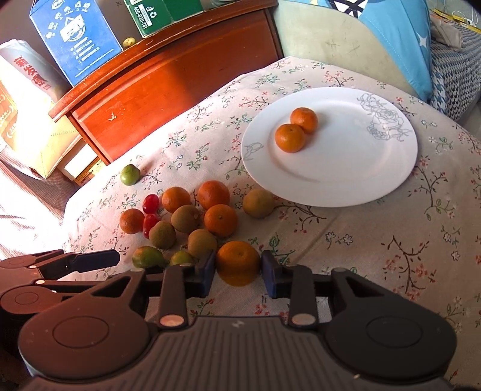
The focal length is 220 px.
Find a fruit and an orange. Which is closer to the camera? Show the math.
Fruit: pixel (258, 202), depth ≈ 19.7 cm
Orange: pixel (237, 261), depth ≈ 12.9 cm
Compare the depths: 12.9 < 19.7
Answer: orange
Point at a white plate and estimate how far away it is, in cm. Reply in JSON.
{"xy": [361, 152], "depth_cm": 20.3}
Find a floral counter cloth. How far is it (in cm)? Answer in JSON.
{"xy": [415, 241], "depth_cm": 14.0}
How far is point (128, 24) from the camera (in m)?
0.361
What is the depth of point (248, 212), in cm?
20.3
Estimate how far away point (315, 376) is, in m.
0.036
